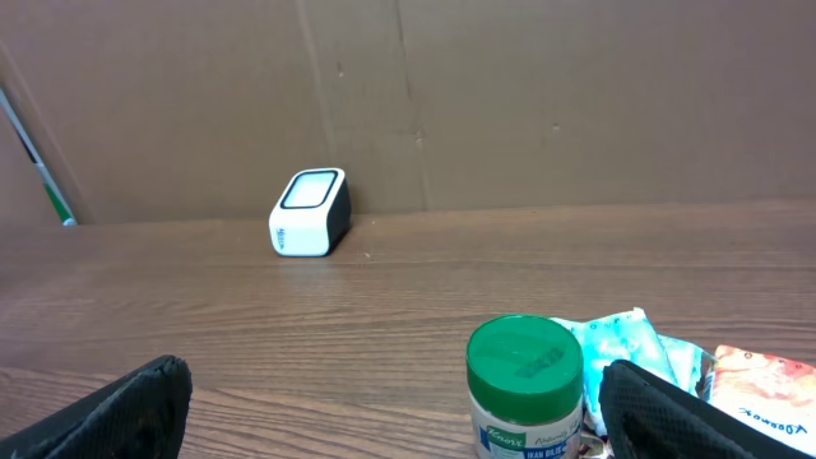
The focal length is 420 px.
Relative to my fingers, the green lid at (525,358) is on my right.
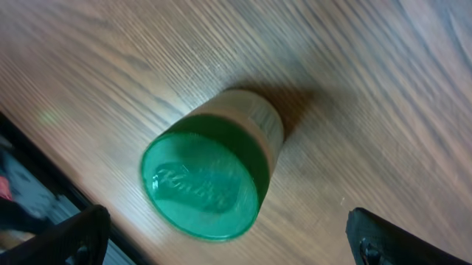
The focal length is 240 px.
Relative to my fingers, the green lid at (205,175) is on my left.
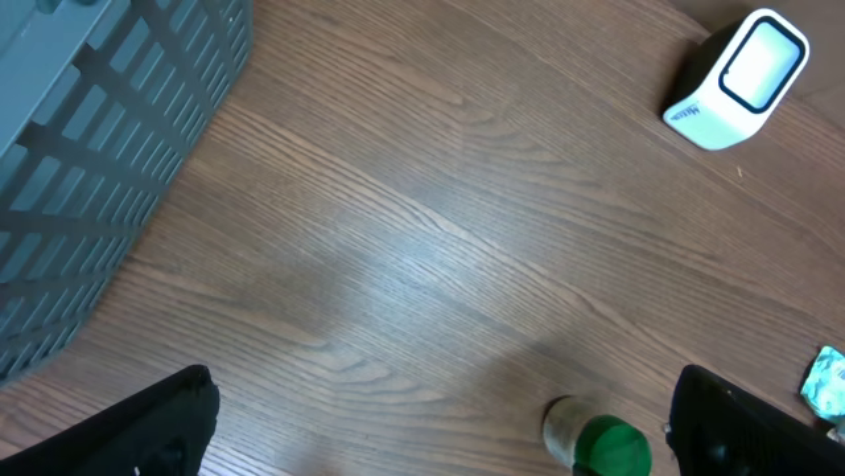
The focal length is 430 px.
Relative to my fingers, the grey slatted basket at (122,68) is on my left.
